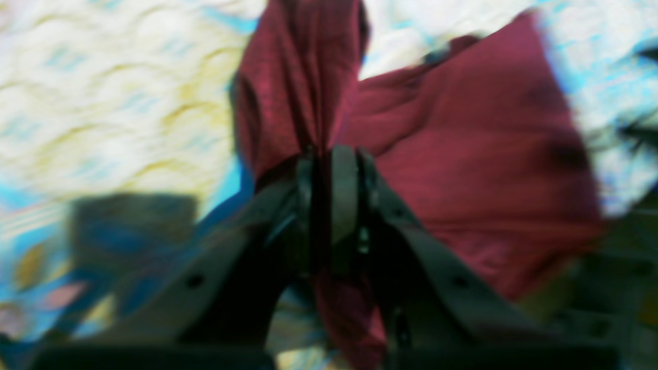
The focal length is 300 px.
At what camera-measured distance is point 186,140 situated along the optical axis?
5.23 inches

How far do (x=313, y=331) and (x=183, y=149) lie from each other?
115 mm

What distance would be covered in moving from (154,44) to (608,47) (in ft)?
1.46

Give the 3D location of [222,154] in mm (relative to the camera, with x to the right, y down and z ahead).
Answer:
(-49, -14, 140)

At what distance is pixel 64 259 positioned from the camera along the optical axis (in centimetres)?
11.4

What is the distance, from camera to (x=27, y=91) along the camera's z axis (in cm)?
10.8

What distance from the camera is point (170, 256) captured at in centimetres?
13.2

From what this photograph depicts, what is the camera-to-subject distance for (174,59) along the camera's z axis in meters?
0.13

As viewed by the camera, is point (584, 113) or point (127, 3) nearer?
point (127, 3)

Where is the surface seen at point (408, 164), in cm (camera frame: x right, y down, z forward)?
(4.7, -1.2, 17.6)

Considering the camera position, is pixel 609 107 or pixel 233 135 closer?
pixel 233 135

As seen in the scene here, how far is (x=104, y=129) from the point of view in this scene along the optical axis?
0.12 metres

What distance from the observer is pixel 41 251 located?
0.363 ft

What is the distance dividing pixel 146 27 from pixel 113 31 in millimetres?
12

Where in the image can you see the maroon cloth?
[461, 167]

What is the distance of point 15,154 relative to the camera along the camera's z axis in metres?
0.11
